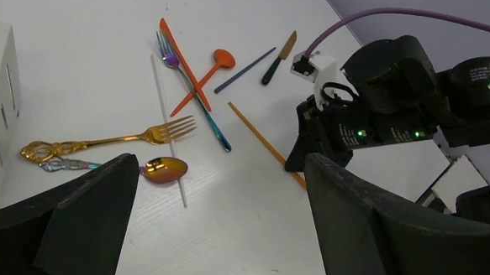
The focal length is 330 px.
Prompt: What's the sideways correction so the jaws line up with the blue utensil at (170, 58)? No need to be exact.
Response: Left by 9 cm.

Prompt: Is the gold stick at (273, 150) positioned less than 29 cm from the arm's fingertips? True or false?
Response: False.

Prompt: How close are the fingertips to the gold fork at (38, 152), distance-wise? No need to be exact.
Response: About 29 cm.

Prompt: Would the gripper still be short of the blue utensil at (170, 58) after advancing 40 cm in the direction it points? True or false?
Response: False.

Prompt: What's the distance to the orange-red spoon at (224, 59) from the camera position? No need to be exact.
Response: About 55 cm.

